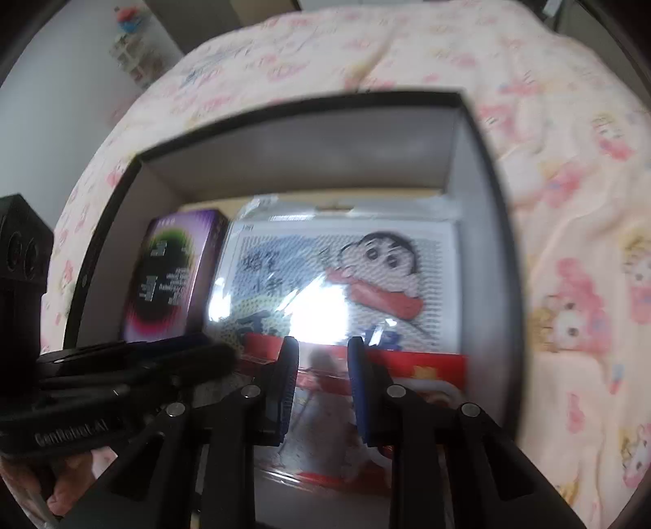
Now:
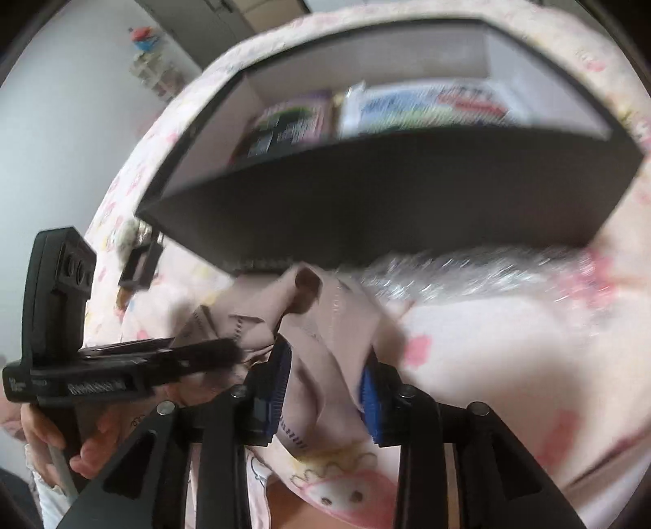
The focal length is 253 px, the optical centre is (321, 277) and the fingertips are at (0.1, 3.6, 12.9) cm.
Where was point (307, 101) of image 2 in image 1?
[194, 223]
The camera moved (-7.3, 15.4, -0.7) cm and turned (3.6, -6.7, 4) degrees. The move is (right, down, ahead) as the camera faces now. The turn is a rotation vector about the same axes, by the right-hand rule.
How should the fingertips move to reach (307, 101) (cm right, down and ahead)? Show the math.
In image 1: (194, 223)
Lens distortion: too large to triangulate
Depth by eye ≈ 21.4 cm
Right of the camera ≈ -1.5 cm
Down from the camera ≈ -18.1 cm
From the fingertips = (right, down, depth) − fingertips = (-1.5, -18.1, 21.4) − (0.1, 3.6, 12.9) = (-1.6, -21.7, 8.5) cm
Would closing now pinch that exact spot? no
